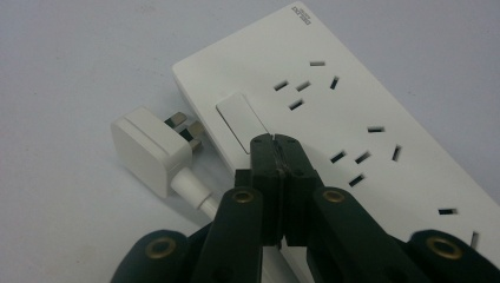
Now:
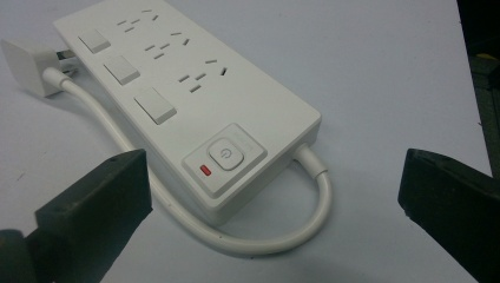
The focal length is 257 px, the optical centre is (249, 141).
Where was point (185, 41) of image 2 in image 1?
[396, 151]
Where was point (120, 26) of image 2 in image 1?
[281, 94]
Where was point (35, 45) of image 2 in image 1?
[164, 135]
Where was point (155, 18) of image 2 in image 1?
[334, 83]
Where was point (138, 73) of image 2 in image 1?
hidden
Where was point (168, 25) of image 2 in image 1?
[359, 105]
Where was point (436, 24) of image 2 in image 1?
out of view
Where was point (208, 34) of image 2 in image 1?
[430, 140]
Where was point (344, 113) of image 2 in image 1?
out of view
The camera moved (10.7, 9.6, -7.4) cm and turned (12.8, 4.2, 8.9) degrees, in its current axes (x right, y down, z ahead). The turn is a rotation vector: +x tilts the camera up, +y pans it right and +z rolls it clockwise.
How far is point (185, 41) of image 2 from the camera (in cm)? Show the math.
Match in image 1: (396, 151)
Lens distortion: small
With the camera's turn undone = (396, 151) rotated by (-12.8, -4.2, -8.9) degrees = (379, 187)
Disparity in x = 379 - 185 = 194 px
Pixels from centre = 379 - 249 = 130 px
Depth = (focal length * move right - pixels from centre * move ahead) / disparity = (257 * 10.7 - 130 * (-7.4)) / 194 = (2749.9 - (-962)) / 194 = 3711.9 / 194 = 19.1 cm
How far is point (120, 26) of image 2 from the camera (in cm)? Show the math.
Match in image 1: (281, 94)
Lens distortion: small
With the camera's turn undone = (281, 94) rotated by (-12.8, -4.2, -8.9) degrees = (259, 149)
Disparity in x = 259 - 120 = 139 px
Pixels from centre = 259 - 249 = 10 px
Depth = (focal length * move right - pixels from centre * move ahead) / disparity = (257 * 10.7 - 10 * (-7.4)) / 139 = (2749.9 - (-74)) / 139 = 2823.9 / 139 = 20.3 cm
